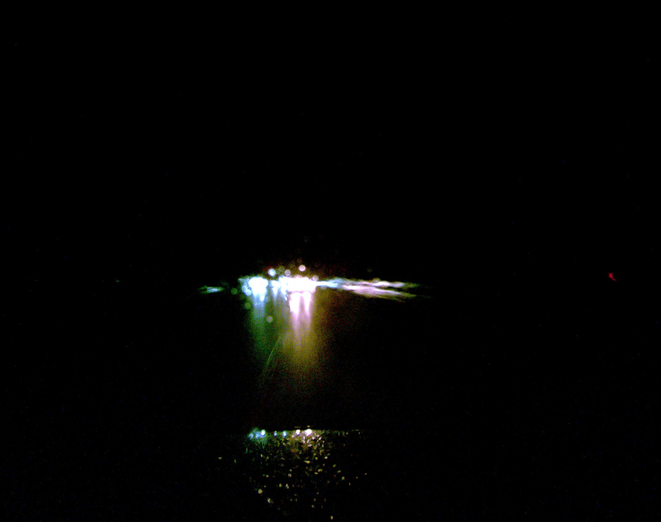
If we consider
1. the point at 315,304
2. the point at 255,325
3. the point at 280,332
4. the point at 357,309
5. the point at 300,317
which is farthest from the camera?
the point at 315,304

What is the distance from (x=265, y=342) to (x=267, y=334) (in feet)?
3.41

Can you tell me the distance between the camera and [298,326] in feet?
32.8

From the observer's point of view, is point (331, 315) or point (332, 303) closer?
point (331, 315)

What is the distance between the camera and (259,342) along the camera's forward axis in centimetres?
763

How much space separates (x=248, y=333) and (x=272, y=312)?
507 cm

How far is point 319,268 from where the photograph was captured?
2447 inches

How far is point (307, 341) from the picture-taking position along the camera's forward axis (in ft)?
25.1

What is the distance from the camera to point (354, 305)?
15.8 metres

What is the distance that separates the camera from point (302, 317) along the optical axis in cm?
1179

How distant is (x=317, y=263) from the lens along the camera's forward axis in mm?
70893

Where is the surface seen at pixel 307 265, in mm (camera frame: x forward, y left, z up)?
(70621, 5668, -1014)

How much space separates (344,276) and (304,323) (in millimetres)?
31489

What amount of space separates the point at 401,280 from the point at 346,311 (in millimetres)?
13163

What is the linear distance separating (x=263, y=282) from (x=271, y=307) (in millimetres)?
40519

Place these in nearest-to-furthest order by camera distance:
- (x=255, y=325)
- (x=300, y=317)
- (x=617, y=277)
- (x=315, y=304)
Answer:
(x=255, y=325) → (x=300, y=317) → (x=315, y=304) → (x=617, y=277)

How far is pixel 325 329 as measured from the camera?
30.4ft

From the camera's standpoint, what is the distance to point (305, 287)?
33.2m

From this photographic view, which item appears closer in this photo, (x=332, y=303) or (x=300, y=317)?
(x=300, y=317)

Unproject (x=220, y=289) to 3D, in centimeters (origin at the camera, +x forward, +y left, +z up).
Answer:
(3562, 1368, -352)

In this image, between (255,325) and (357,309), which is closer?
(255,325)

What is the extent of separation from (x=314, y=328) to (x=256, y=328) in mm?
2164

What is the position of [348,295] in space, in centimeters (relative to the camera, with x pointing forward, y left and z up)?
(2191, -134, -261)
